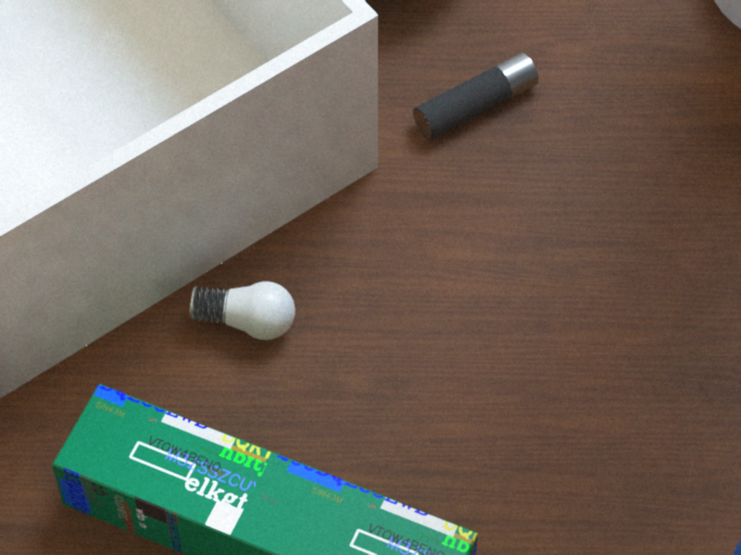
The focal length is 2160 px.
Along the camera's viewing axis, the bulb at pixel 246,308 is 1.011 metres out.
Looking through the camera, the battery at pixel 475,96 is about 1.085 metres away.
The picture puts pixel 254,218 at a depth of 1.042 metres.
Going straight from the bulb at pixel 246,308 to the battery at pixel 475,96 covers 0.170 metres.
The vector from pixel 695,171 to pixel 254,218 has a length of 0.223 metres.
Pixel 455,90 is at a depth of 1.087 metres.
